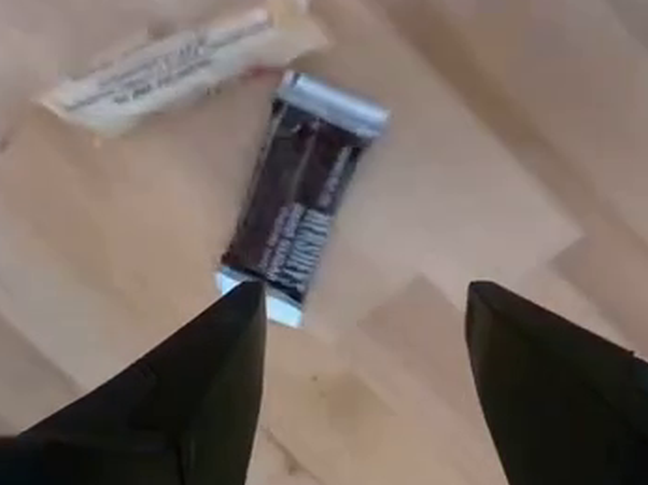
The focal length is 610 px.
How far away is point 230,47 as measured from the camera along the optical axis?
0.511ft

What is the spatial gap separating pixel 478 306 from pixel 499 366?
0.46 inches

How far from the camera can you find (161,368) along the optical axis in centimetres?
7.2

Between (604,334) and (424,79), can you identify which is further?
(604,334)

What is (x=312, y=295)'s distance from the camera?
0.200 metres

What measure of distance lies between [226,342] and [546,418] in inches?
1.68

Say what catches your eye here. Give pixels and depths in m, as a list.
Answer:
- dark brown candy bar (297,206): 0.179 m
- pale cream-wrapped candy (178,56): 0.160 m

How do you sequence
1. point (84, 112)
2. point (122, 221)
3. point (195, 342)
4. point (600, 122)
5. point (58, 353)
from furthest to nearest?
point (58, 353), point (122, 221), point (84, 112), point (600, 122), point (195, 342)

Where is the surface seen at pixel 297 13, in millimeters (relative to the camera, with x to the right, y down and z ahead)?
(-7, -62, 160)

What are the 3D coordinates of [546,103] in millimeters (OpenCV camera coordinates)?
(59, -37, 160)

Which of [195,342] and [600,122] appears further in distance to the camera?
[600,122]

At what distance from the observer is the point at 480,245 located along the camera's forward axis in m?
0.181

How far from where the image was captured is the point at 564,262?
17.7 centimetres

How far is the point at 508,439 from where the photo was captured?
0.302ft

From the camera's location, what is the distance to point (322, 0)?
0.161 m

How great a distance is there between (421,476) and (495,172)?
116 mm

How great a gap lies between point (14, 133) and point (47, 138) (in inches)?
0.48

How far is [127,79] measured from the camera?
0.167m
